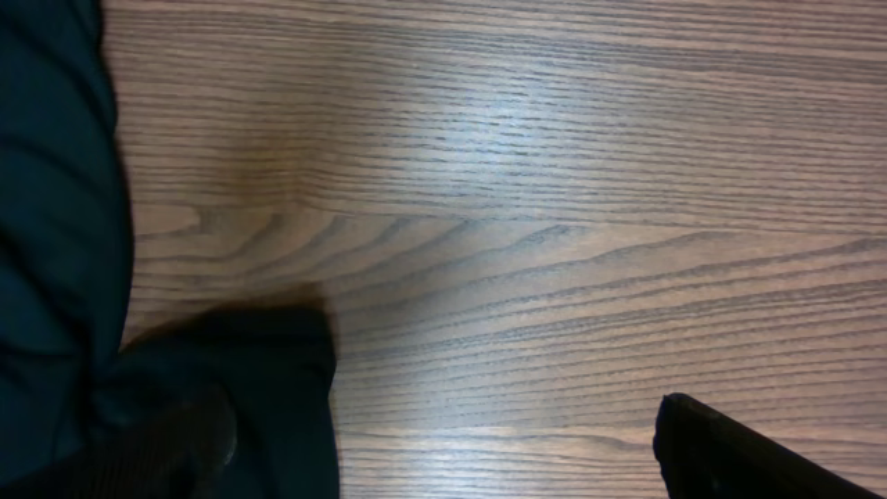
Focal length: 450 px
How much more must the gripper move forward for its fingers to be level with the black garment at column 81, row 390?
8.9 cm
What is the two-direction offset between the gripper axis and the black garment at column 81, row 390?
left: 17.2 cm, then down: 8.0 cm
